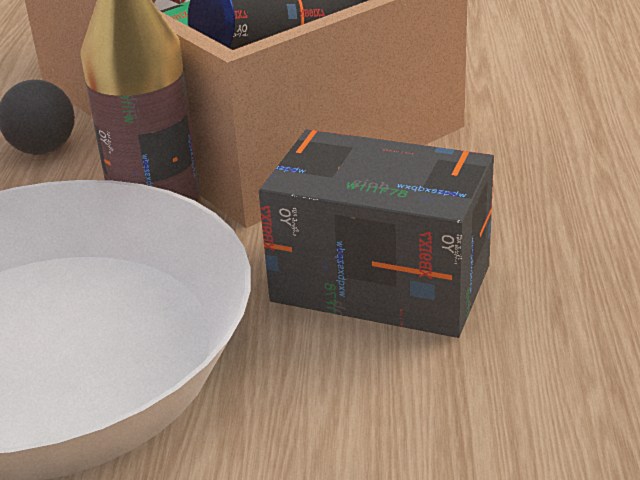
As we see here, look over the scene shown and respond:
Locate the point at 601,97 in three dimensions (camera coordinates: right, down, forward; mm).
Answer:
(218, -110, 843)

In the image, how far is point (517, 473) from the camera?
1.742 ft

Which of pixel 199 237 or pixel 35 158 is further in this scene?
pixel 35 158

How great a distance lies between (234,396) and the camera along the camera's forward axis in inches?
23.11

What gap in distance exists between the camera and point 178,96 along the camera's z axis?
26.49 inches

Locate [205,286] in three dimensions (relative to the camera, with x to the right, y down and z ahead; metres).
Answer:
(-0.068, 0.028, 0.648)

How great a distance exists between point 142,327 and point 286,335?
84mm

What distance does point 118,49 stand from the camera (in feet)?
2.105

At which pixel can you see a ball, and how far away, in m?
(36, 117), 0.780 m

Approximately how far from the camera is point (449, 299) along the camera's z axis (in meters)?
0.603

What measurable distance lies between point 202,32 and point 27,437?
310mm

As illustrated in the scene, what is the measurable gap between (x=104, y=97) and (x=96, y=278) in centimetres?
11.2

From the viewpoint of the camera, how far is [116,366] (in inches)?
23.87

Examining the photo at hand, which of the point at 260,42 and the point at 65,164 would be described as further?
the point at 65,164

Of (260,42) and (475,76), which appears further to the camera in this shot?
(475,76)

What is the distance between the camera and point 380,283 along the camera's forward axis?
24.17 inches

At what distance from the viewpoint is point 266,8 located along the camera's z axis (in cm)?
73.7

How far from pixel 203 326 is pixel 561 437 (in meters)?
0.212
